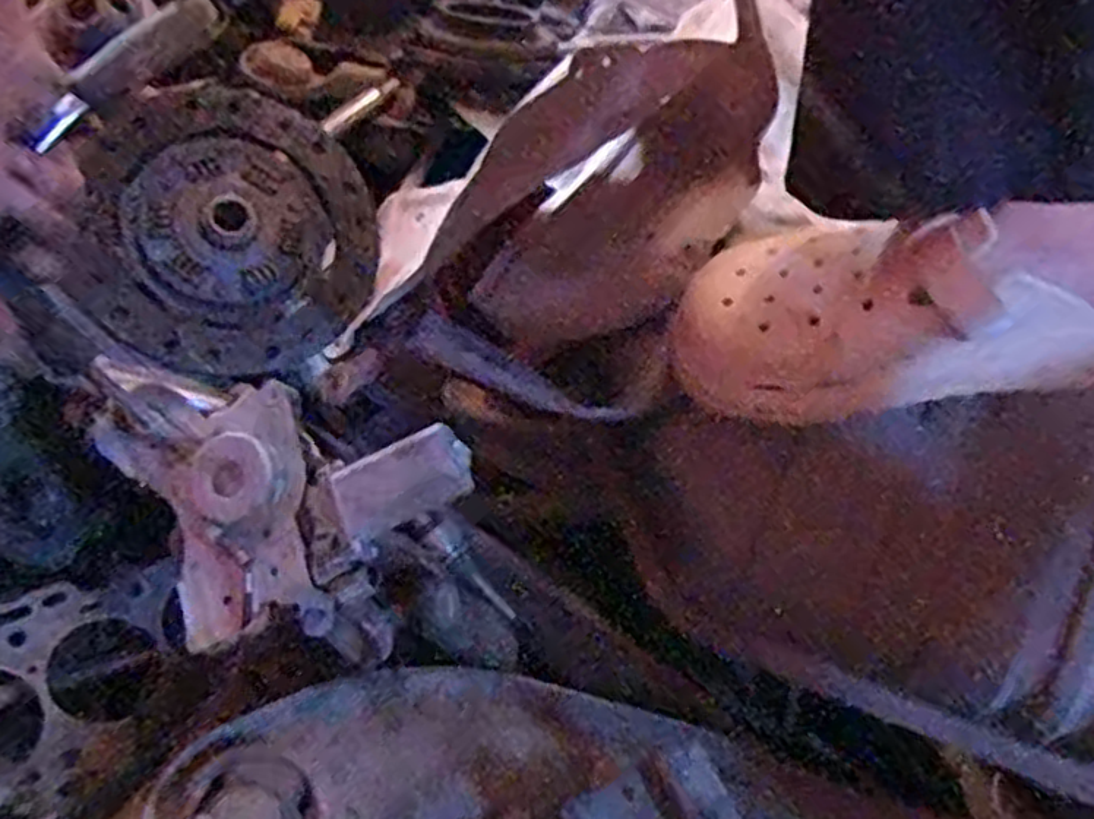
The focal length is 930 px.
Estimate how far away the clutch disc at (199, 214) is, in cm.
58.1
